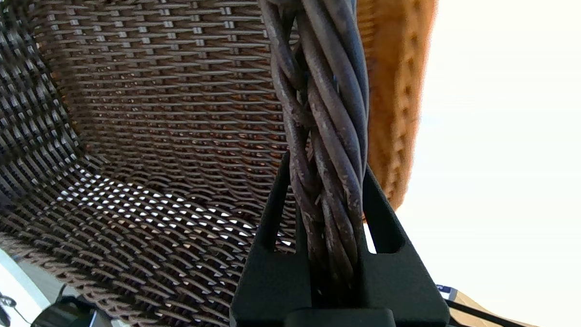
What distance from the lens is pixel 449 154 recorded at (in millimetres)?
367

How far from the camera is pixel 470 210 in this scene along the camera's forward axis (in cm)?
38.4

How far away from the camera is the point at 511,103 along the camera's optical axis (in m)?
0.338

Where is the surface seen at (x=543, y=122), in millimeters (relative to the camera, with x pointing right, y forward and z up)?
(266, 338, 43)

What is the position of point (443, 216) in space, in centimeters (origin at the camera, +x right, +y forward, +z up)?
(18.9, 39.0, -6.5)

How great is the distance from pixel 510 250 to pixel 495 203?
67 mm

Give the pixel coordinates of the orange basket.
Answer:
[395,89]

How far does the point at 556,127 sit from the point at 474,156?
80mm

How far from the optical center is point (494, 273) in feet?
1.297

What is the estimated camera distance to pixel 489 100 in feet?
1.117

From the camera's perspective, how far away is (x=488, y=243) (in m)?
0.391

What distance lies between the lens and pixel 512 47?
12.59 inches

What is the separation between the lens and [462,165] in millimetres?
370
